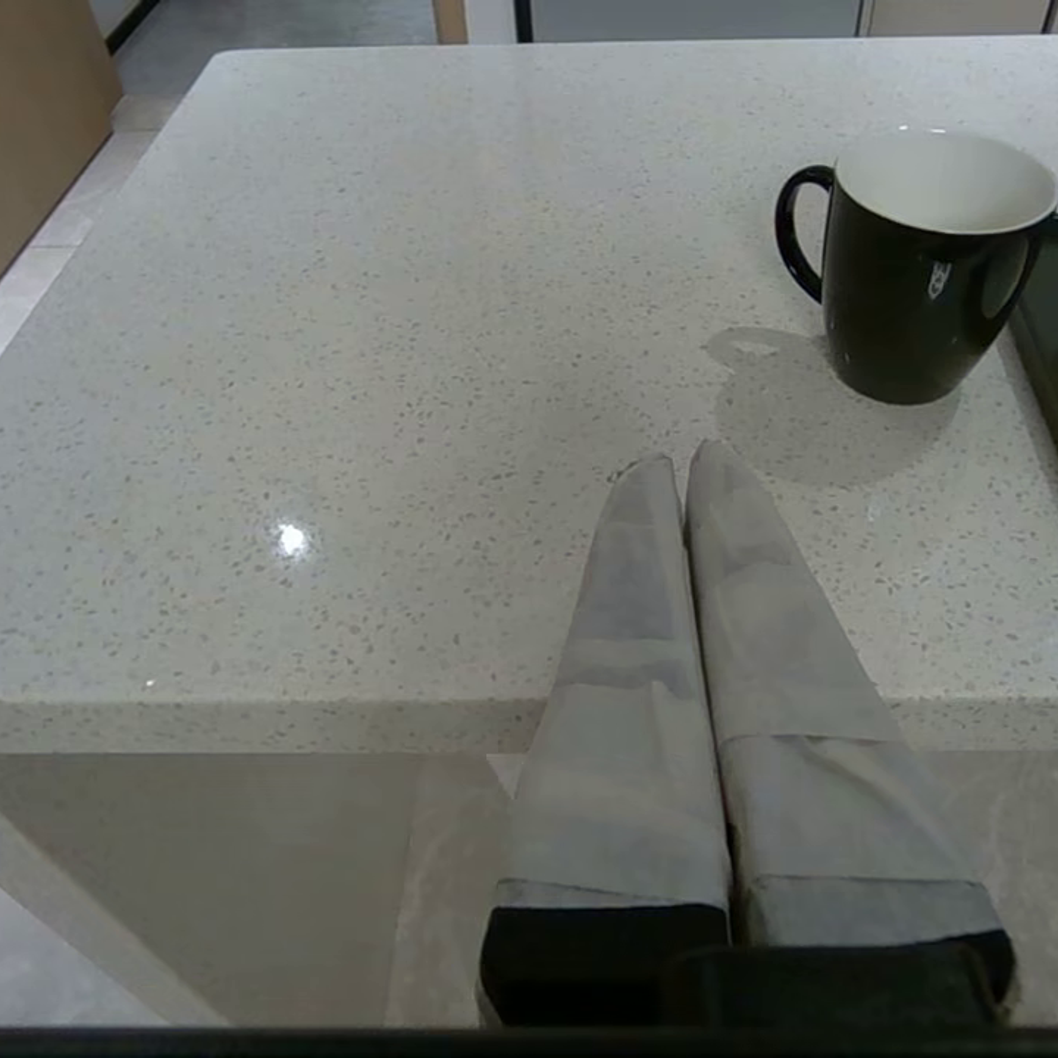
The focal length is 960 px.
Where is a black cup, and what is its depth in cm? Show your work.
Location: (941, 203)
Endpoints: (838, 373), (952, 133)
Apparent span = √((952 - 838)² + (373 - 133)²) = 266 px
True span ≈ 11.5 cm
Depth = focal length · true span / apparent span = 960 · 11.5 / 266 = 41.5 cm
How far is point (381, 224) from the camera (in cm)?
57.3
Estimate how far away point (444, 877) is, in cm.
117.2
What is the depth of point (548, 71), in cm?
71.6
